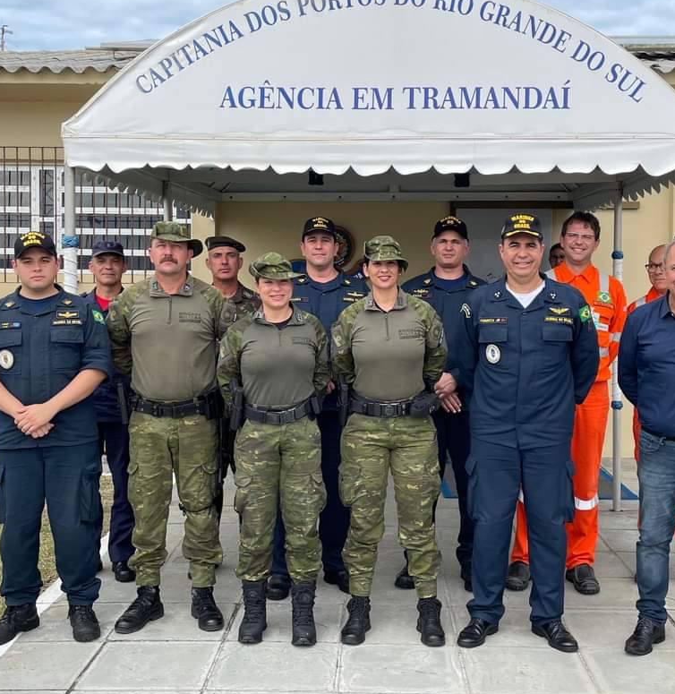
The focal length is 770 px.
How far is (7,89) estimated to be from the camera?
25.2 feet

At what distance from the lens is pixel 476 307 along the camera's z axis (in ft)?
12.2

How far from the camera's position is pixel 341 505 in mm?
4384

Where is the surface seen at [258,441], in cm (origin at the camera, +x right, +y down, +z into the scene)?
(-37, 44, 363)

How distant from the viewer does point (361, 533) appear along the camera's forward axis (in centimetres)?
374

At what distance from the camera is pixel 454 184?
613 centimetres

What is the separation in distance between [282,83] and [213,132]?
0.44m

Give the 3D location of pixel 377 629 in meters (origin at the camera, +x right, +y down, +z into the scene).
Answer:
(0.20, 1.39, 3.86)

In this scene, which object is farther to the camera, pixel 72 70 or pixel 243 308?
pixel 72 70

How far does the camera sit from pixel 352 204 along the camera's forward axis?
7.56 meters

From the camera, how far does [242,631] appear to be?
147 inches

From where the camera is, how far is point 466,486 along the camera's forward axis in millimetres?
3872

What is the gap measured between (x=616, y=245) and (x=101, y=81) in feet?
16.3

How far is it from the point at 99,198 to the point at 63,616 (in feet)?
17.2

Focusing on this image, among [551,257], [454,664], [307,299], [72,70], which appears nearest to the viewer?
[454,664]

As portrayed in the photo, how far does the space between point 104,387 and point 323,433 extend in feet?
4.22

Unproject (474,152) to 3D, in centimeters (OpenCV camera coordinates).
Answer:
(70, -100, 388)

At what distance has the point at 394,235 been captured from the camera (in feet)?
25.2

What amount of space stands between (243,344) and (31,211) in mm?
5491

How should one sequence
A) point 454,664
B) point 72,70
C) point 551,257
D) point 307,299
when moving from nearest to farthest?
point 454,664 < point 307,299 < point 551,257 < point 72,70

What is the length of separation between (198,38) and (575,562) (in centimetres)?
358

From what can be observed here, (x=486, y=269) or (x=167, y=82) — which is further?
(x=486, y=269)

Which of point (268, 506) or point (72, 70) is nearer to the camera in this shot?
point (268, 506)
